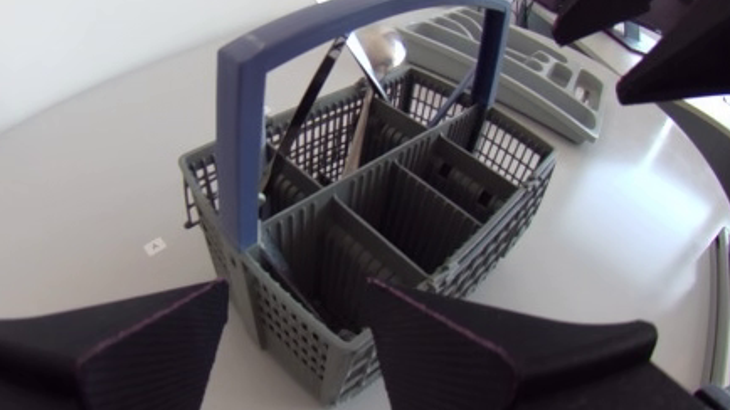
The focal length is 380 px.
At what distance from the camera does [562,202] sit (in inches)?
15.82

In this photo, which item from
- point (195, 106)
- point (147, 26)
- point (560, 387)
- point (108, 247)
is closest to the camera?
point (560, 387)

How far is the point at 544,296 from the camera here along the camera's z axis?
12.15 inches

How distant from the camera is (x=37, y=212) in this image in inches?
11.45

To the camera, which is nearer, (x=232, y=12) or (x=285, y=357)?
(x=285, y=357)

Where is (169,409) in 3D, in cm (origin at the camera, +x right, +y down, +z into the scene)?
(-3.7, 4.1, 6.0)

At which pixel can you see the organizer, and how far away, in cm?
[539,69], 58.7 cm

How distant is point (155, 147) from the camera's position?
385 millimetres

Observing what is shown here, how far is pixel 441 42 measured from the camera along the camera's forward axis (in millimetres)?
614

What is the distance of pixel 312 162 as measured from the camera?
0.29 metres

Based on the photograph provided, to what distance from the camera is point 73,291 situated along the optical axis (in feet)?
0.80

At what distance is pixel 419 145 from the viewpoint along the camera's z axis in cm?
24.8

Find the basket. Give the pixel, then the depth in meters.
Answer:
[328, 336], 0.145 meters

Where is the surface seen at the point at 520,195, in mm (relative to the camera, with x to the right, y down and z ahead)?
(94, -5, 217)

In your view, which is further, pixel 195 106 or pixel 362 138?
pixel 195 106

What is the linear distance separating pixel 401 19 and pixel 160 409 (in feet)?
2.87

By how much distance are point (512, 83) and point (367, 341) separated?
46.9cm

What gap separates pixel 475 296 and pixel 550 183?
0.21m

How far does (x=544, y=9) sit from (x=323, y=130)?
51.78 inches
